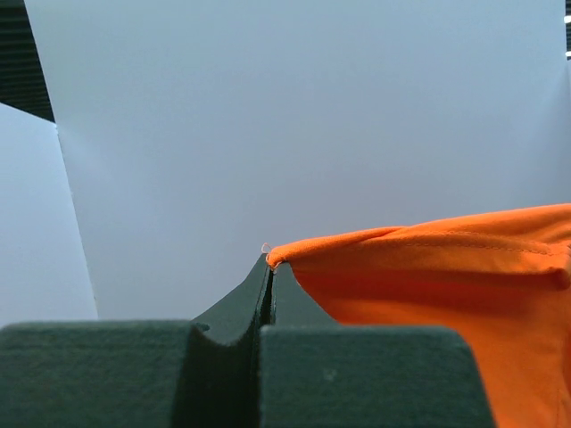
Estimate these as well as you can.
[request] How far into the scene is the point at column 442, row 151, counting from the camera?
(A) 417 mm
(B) 2879 mm
(C) 794 mm
(D) 1512 mm
[reply] (C) 794 mm
[request] What is the true 3D distance from the point at column 186, row 86 to the point at column 373, row 94?
(A) 208 mm
(B) 411 mm
(C) 53 mm
(D) 105 mm
[reply] (B) 411 mm
[request] Could you estimate how far the point at column 495, row 32 is from the camera?
(A) 2149 mm
(B) 777 mm
(C) 3576 mm
(D) 1292 mm
[reply] (B) 777 mm
[request] What's the distance from my viewpoint to the point at column 522, row 184?
(A) 812 mm
(B) 1431 mm
(C) 2522 mm
(D) 4447 mm
[reply] (A) 812 mm
[request] i need the depth for the point at column 373, row 94
(A) 2409 mm
(B) 1365 mm
(C) 773 mm
(D) 438 mm
[reply] (C) 773 mm
[request] How far off is the point at column 186, row 86 from whoever took this picture?
(A) 3380 mm
(B) 753 mm
(C) 355 mm
(D) 1595 mm
[reply] (B) 753 mm
[request] What's the distance to the point at column 282, row 156 from the camera position?
(A) 1165 mm
(B) 775 mm
(C) 2632 mm
(D) 1751 mm
[reply] (B) 775 mm
[request] Check whether the distance from the camera to the point at column 492, row 189 exceeds 1000 mm.
(A) Yes
(B) No
[reply] (B) No
